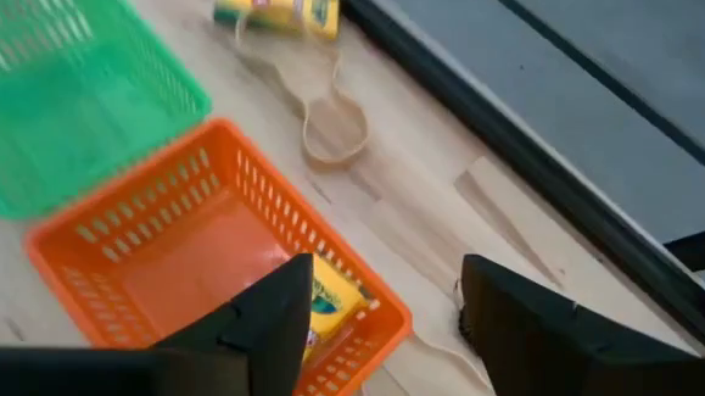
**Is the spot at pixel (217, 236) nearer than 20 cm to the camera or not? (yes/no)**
no

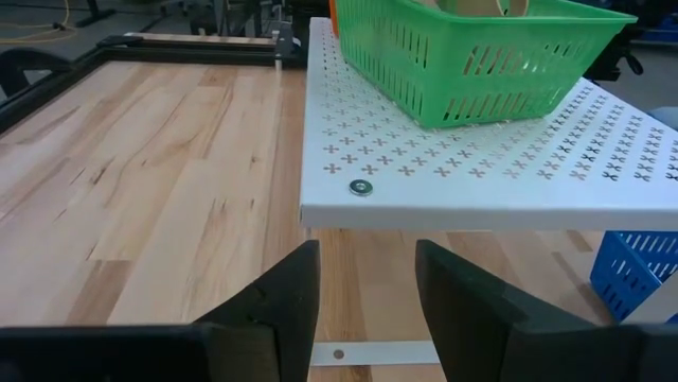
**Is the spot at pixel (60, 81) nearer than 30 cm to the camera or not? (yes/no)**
no

